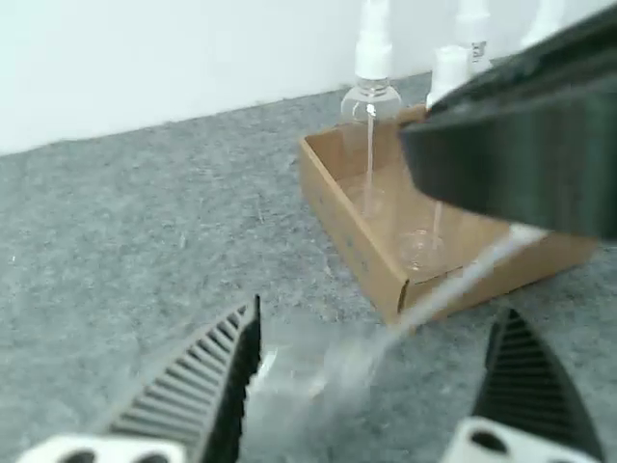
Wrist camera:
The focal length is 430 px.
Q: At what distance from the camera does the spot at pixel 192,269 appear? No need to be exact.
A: Depth: 30 centimetres.
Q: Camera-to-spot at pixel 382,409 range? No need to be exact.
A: About 23 centimetres from the camera.
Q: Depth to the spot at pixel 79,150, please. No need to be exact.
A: About 41 centimetres from the camera.
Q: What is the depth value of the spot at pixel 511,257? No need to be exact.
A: 24 centimetres from the camera.
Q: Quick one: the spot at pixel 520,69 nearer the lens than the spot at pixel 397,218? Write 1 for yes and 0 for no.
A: 1
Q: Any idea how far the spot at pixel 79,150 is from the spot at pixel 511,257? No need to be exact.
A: They're about 38 centimetres apart.
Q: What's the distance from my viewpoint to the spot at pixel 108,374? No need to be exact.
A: That's 25 centimetres.
